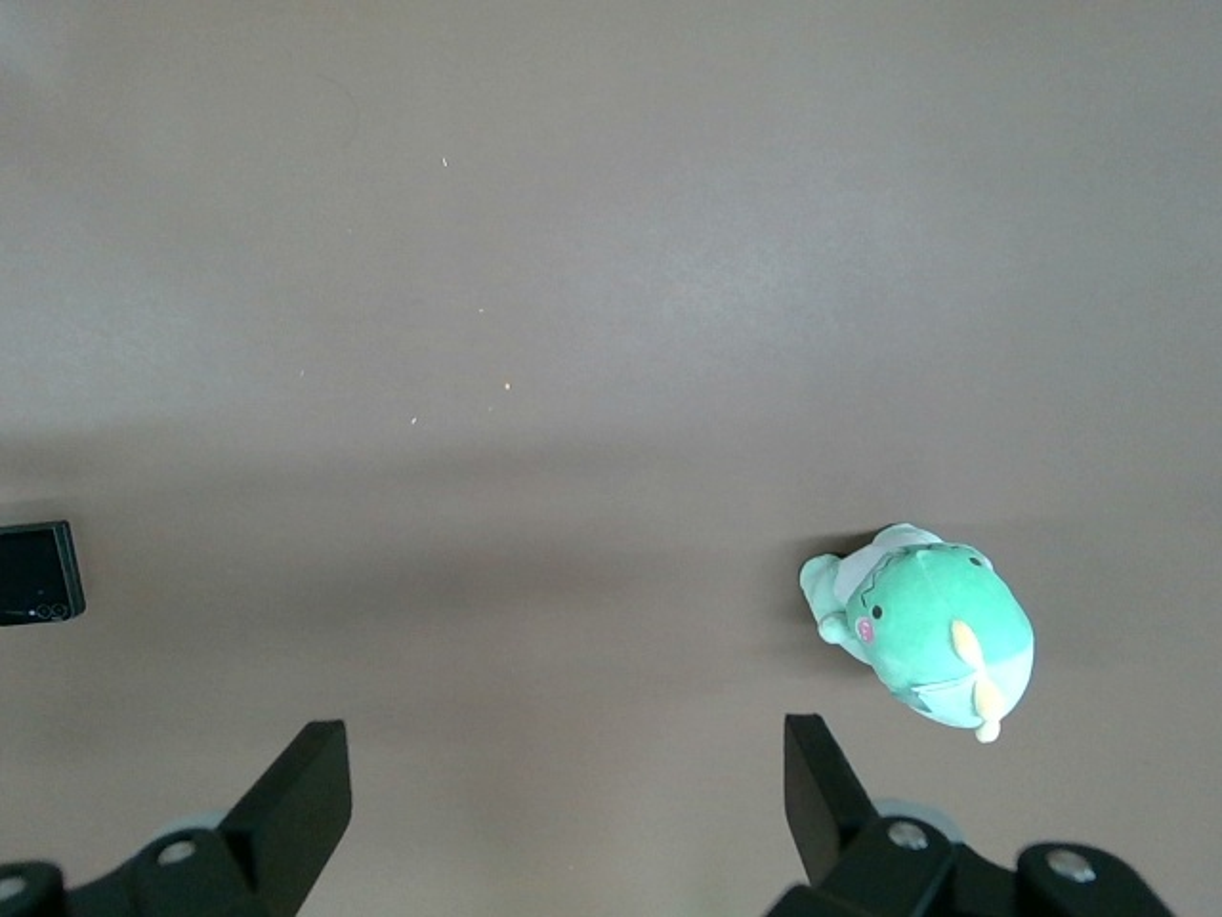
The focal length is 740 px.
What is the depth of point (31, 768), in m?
0.654
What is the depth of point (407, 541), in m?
0.615
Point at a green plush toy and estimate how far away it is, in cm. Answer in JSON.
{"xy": [927, 627], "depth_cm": 43.0}
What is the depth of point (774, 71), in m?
0.552
